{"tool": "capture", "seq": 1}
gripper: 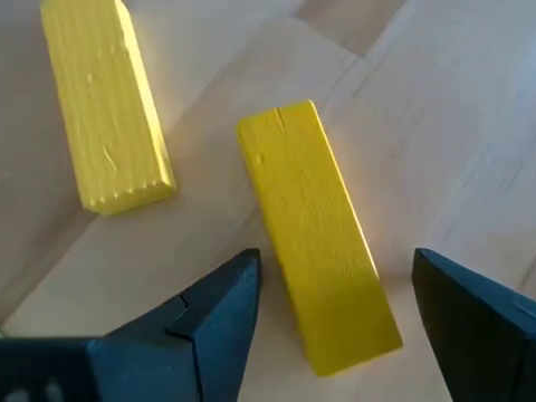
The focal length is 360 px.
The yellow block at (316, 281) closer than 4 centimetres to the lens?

No

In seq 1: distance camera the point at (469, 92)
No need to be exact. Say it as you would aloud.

Eleven centimetres

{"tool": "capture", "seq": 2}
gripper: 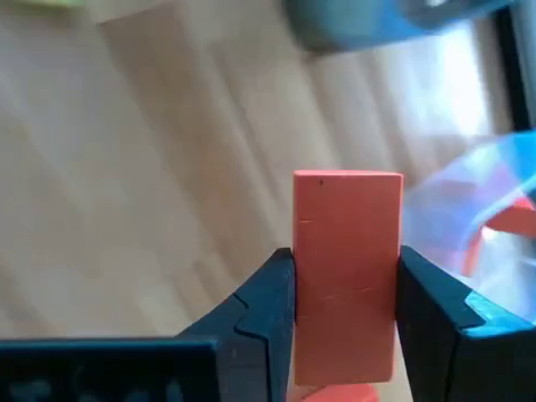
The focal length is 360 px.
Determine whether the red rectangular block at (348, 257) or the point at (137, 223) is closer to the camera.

The red rectangular block at (348, 257)

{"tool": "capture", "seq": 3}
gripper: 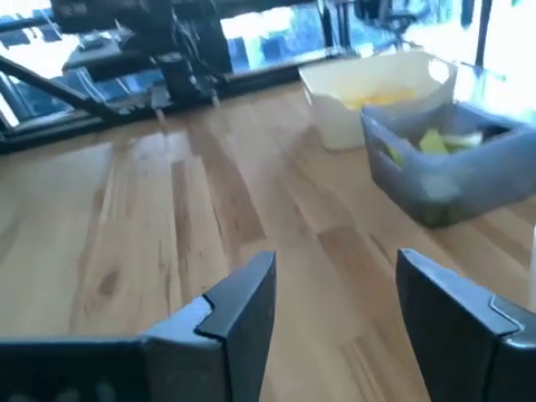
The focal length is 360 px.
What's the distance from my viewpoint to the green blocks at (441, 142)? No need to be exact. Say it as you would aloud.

Thirty-seven centimetres

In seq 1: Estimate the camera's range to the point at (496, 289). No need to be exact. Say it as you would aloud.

Seven centimetres

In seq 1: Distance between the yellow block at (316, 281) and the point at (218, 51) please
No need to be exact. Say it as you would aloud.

Eight centimetres

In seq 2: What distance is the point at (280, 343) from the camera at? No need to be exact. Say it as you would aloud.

Eight centimetres

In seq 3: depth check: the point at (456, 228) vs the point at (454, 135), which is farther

The point at (454, 135)

